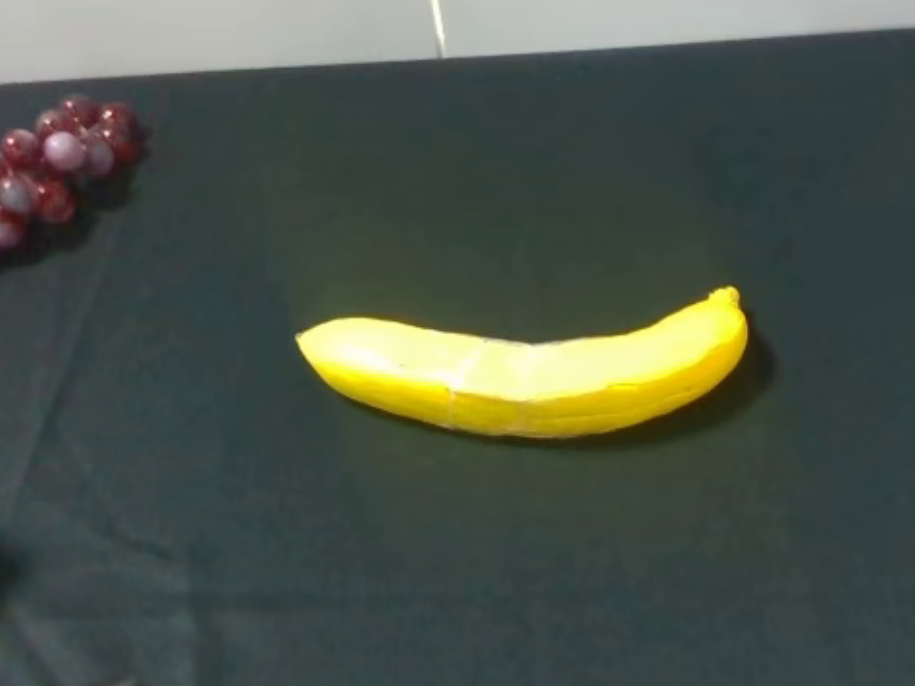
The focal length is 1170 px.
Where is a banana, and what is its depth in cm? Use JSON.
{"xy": [584, 386], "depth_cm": 45.1}
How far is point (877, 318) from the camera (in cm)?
51.5
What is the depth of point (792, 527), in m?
0.45
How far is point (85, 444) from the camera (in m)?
0.48
